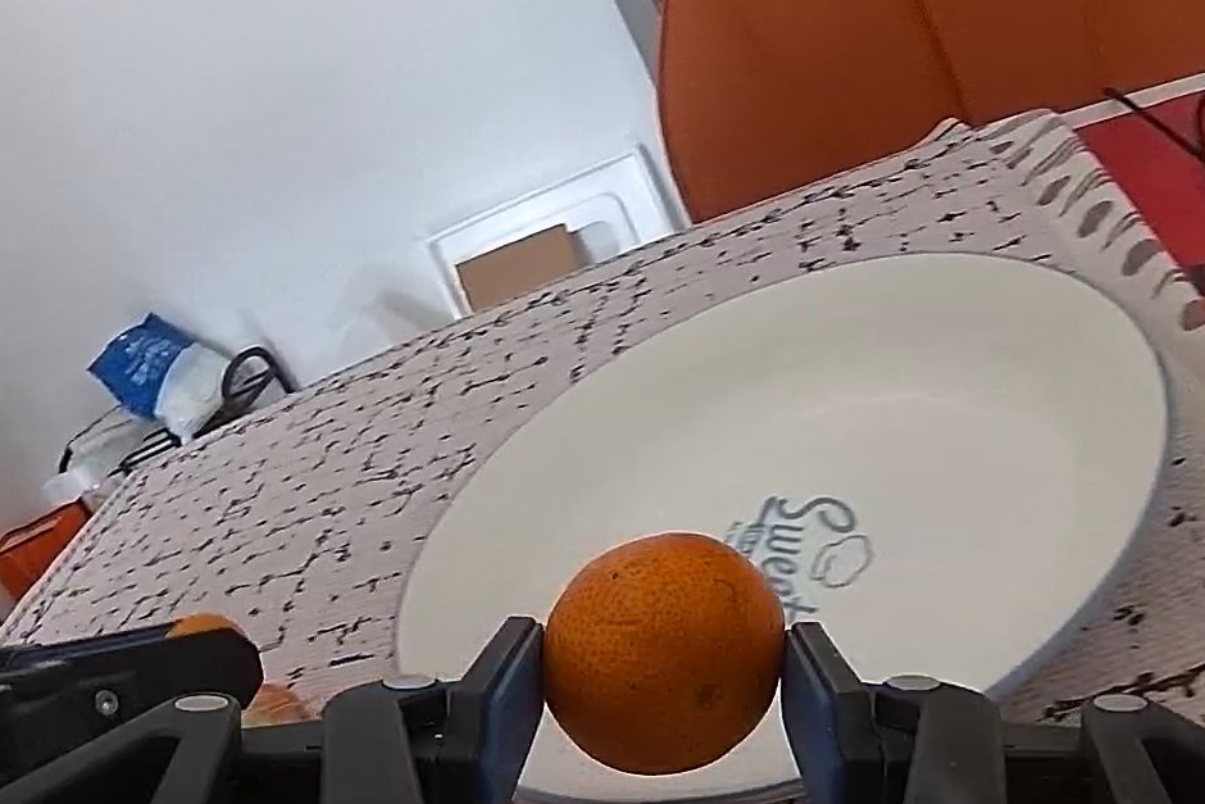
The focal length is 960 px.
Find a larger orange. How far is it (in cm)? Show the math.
Pixel: (665, 637)
Edges: (664, 535), (664, 773)
Size in pixels = 773 − 535 = 238 px
Real size ≈ 3.2 cm
Distance from the camera = focal length × real size / size in pixels = 960 × 3.2 / 238 = 12.9 cm
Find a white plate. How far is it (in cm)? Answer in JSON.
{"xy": [936, 440], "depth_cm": 26.4}
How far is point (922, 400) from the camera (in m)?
0.278
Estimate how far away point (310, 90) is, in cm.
172.9
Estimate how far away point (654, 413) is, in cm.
31.8
